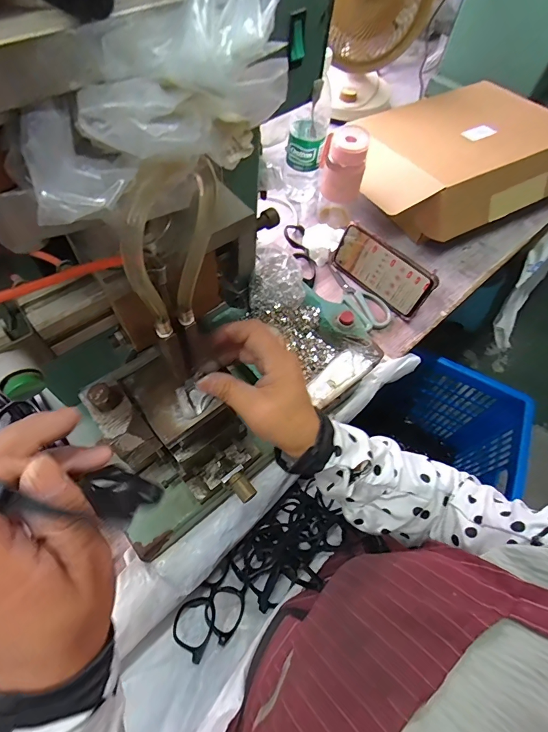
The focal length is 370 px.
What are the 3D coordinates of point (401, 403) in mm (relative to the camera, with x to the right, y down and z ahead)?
(400, 117, 1186)

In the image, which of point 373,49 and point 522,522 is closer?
point 522,522

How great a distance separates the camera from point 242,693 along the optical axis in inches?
14.48

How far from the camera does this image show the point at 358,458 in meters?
0.312

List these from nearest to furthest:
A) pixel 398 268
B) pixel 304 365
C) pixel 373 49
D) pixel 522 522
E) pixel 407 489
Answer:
pixel 522 522, pixel 407 489, pixel 304 365, pixel 398 268, pixel 373 49

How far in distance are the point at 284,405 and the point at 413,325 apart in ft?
1.276

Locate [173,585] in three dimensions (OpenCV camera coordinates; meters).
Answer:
(-0.108, 0.234, 0.396)

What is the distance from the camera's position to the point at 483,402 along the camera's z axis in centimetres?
101.3

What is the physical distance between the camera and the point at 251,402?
0.285m

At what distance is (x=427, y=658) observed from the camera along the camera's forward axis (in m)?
0.227

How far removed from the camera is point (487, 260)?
0.696 m

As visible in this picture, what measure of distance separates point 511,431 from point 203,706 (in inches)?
34.12

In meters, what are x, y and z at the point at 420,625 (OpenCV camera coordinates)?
(0.094, 0.166, 0.242)

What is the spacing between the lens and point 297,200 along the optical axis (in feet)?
2.445

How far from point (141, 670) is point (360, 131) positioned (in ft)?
2.574

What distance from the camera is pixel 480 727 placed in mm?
193

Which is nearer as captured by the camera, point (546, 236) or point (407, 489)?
point (407, 489)

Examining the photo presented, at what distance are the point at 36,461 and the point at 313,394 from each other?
0.327 meters

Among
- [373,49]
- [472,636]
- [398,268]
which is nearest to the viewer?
[472,636]

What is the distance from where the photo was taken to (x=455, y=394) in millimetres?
1046

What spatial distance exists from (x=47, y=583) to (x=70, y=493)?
0.032 m

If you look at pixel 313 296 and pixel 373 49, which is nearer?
pixel 313 296

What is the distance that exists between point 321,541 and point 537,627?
33.7 cm
